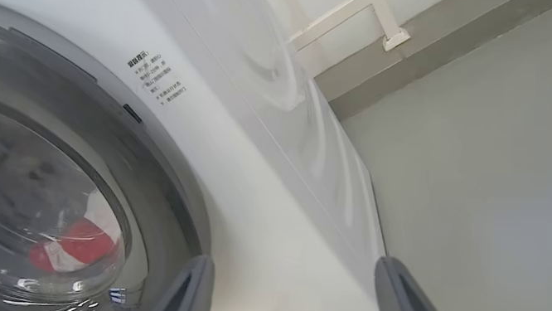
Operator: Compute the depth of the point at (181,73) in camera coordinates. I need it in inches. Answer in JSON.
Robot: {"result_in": 14}
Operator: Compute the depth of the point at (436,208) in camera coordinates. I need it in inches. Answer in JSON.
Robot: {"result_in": 28}
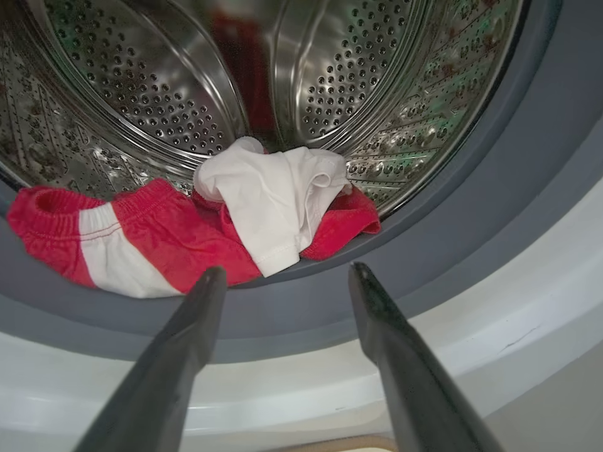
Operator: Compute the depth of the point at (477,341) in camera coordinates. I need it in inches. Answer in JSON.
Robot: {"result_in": 8}
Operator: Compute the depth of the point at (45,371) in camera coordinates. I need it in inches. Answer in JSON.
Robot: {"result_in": 6}
